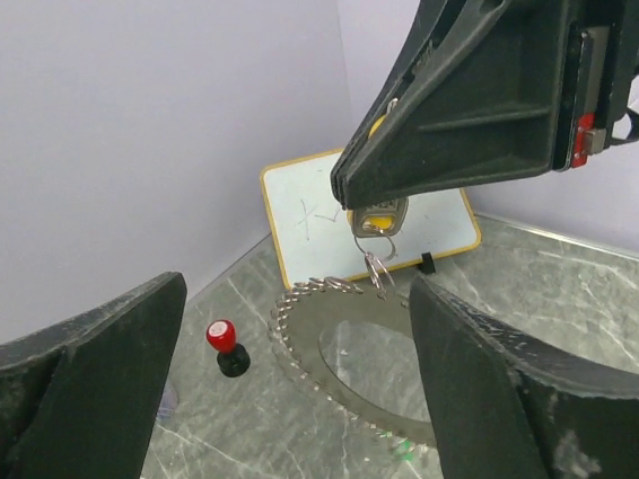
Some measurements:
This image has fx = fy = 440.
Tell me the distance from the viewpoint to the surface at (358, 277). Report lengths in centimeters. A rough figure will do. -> About 64 cm
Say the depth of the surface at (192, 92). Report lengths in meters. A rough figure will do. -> About 0.61 m
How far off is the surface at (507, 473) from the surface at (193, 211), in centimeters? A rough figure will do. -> About 64 cm
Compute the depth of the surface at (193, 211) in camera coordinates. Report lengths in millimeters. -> About 676 mm
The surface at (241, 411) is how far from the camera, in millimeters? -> About 534 mm
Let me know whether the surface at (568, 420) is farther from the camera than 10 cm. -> No
